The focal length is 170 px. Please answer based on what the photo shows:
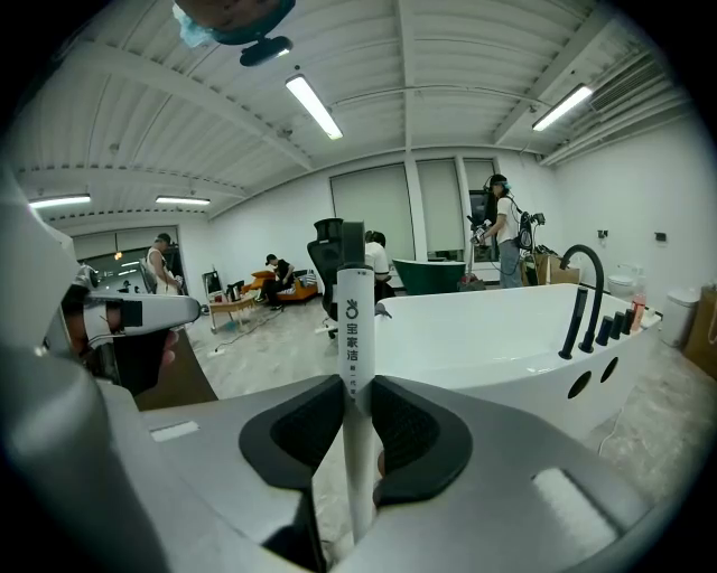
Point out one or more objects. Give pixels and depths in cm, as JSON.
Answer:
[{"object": "bathtub", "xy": [483, 329], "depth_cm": 75.5}]

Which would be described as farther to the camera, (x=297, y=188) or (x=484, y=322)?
(x=297, y=188)

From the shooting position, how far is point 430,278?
7.843 ft

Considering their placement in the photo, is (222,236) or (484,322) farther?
(222,236)

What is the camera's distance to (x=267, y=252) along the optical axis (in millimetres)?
3552

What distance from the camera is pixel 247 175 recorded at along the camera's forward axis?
255.9 cm

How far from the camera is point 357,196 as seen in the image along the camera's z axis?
3012 mm

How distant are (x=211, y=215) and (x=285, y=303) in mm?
3446

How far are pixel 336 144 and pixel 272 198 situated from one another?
5.985 ft

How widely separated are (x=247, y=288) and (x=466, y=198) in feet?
15.425

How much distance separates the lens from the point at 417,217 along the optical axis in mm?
2790

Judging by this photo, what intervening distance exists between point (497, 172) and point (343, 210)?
3.109 meters

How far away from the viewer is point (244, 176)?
2.563m

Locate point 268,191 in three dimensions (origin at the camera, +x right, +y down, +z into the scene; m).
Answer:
(-2.040, -2.205, 3.221)

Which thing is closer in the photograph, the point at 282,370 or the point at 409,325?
the point at 409,325

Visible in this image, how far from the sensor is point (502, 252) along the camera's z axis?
1.375 m

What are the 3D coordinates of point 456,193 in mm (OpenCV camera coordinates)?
(1781, -1778, 2601)

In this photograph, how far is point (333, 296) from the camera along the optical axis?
134.1 centimetres
